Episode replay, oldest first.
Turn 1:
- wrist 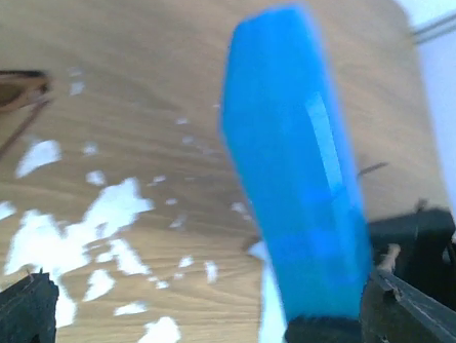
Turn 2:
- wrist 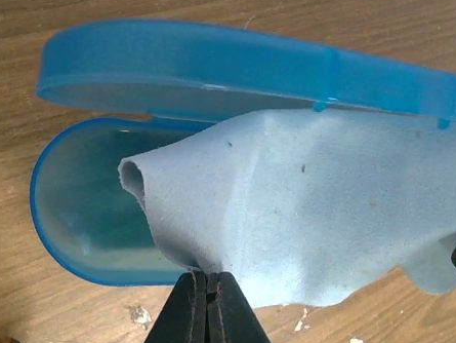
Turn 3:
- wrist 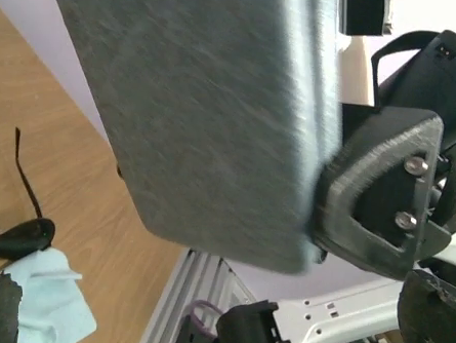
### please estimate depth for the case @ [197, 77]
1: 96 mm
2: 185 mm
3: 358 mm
1

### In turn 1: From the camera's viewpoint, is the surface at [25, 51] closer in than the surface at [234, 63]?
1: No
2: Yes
1

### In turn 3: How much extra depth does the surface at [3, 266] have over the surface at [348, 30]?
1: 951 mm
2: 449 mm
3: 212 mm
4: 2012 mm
3

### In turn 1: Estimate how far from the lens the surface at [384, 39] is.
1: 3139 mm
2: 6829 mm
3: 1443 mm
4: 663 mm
4

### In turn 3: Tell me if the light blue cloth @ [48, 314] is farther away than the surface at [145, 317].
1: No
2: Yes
1

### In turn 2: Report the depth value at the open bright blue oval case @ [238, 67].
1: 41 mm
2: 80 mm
2

